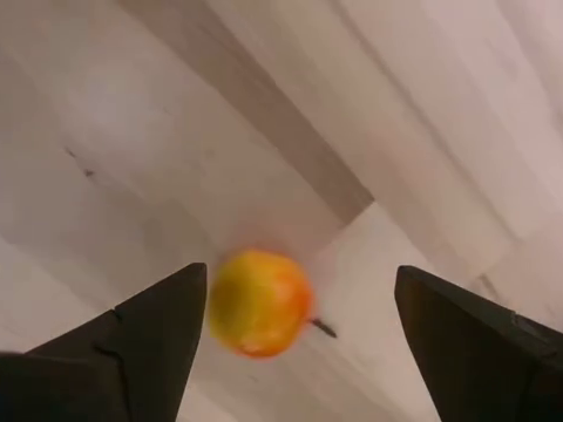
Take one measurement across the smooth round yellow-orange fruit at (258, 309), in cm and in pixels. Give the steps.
True span: about 3.2 cm
Opposite edges: (247, 355), (273, 253)
Span in the image = sqrt((273 - 247)^2 + (355 - 253)^2) = 105 px
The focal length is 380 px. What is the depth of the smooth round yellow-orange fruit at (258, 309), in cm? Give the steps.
Distance = focal length * true span / span in the image = 380 * 3.2 / 105 = 11.6 cm
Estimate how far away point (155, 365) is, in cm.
7.1
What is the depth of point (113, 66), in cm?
10.6
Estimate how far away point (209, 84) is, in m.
0.109
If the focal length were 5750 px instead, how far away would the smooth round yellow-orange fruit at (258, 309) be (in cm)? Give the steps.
Distance = focal length * true span / span in the image = 5750 * 3.2 / 105 = 175.2 cm
